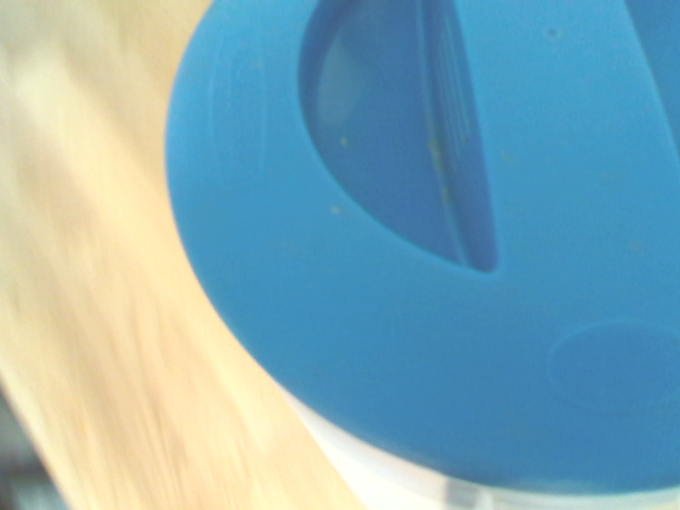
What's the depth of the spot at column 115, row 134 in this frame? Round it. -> Around 59 cm.
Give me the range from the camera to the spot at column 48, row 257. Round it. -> Around 56 cm.
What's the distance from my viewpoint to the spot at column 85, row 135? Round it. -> Around 59 cm.
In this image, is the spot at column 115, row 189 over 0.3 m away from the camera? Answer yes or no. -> Yes.
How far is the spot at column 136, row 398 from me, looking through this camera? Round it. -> Around 53 cm.
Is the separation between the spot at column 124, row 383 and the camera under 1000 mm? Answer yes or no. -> Yes.
